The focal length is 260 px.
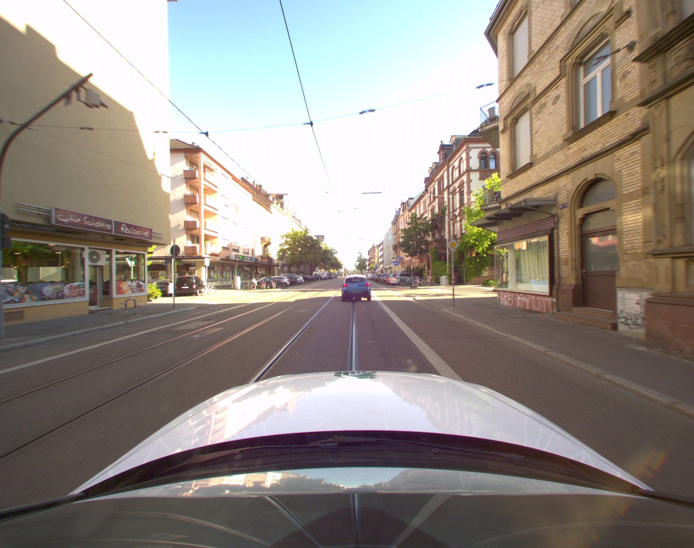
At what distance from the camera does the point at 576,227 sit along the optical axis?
311 inches

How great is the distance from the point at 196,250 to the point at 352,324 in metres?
27.1

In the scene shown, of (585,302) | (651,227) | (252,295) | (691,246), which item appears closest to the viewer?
(691,246)

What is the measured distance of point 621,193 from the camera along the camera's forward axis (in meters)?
6.47

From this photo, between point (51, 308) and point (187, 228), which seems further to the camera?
point (187, 228)

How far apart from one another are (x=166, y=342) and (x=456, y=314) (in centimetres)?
890

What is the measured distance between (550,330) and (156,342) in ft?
31.8

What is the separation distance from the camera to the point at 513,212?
1031 cm

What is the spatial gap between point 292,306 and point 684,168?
1239cm

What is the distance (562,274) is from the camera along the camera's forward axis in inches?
329

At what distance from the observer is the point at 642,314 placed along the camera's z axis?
4899 millimetres

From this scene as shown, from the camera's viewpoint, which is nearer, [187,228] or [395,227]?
[187,228]

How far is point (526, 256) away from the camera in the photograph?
10.9 metres

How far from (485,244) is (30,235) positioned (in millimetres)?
29187

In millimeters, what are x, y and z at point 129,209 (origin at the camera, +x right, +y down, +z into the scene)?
(-10392, -2913, 12124)

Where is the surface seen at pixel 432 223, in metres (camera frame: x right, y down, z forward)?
(11.87, -7.12, 38.19)

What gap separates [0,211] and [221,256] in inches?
1075

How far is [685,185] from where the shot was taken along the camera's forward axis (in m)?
4.48

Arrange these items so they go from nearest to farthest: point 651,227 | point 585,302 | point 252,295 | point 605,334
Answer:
point 651,227
point 605,334
point 585,302
point 252,295

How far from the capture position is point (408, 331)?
688cm

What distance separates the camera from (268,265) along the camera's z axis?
47679 mm

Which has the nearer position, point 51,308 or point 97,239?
point 51,308

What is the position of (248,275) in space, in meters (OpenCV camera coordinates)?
(-16.95, 0.43, 42.77)
